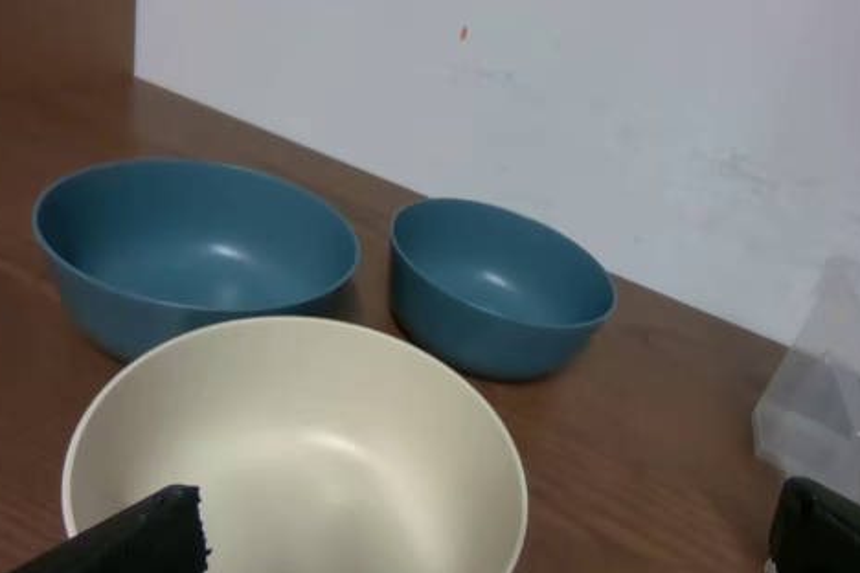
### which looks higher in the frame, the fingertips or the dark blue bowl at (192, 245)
the dark blue bowl at (192, 245)

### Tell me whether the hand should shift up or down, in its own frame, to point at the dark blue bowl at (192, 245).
down

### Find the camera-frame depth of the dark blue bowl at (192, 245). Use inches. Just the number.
15.8

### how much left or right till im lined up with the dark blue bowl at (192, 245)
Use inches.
left by 7.6

